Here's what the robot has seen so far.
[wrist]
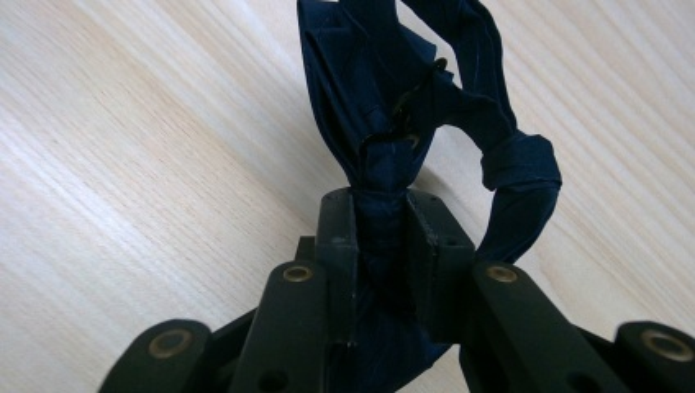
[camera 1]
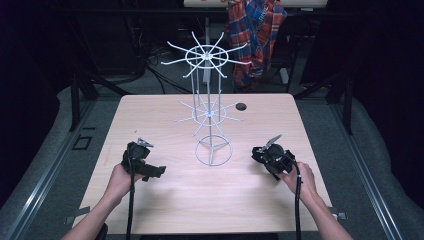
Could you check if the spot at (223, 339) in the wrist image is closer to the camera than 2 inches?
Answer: No
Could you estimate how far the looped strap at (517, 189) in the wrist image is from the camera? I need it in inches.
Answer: Around 3.7 inches
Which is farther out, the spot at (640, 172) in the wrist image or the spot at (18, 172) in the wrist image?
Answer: The spot at (640, 172) in the wrist image
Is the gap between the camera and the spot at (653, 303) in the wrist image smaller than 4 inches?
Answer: No
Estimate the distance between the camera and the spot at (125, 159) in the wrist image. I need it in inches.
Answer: Around 5.1 inches
